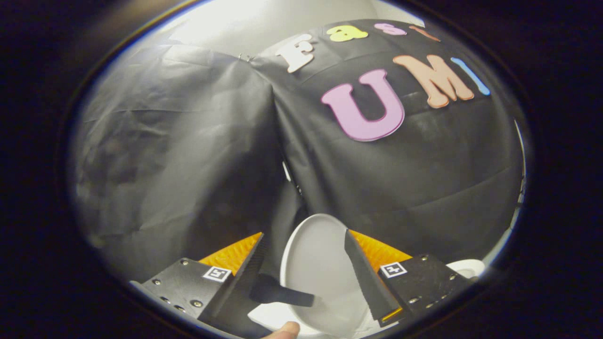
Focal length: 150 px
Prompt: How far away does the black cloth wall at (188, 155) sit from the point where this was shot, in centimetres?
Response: 38.4 cm

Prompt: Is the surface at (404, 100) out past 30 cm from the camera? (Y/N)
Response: Y

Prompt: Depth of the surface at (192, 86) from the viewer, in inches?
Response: 18.0 in

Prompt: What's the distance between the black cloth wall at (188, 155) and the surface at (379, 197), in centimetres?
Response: 72.3 cm

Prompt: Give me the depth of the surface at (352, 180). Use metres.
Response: 0.638 m

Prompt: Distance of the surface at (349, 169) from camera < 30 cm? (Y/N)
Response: N

